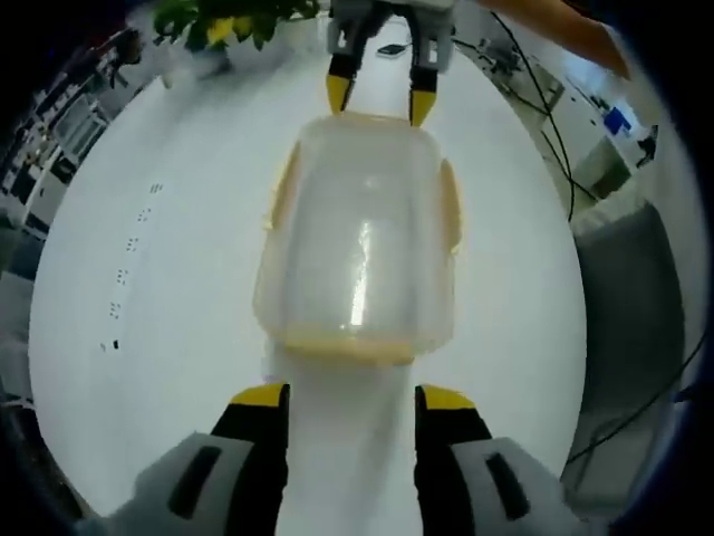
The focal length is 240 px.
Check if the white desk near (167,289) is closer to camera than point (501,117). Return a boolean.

True

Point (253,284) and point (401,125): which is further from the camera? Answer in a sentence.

Comparing point (253,284) with point (401,125), the object at greater depth is point (401,125).

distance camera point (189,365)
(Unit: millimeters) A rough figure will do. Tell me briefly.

The distance between the lens and point (189,365) is 166 millimetres.

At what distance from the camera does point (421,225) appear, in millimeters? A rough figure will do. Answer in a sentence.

Seen from the camera, point (421,225) lies at a depth of 220 millimetres.

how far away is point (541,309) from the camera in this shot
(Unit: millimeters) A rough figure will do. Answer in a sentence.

From the look of it, point (541,309) is 201 millimetres from the camera.

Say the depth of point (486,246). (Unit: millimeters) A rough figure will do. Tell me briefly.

The z-distance from the camera to point (486,246) is 218 millimetres.

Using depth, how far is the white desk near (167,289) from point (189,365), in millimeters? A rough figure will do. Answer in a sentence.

Measured point to point, the white desk near (167,289) and point (189,365) are 81 millimetres apart.

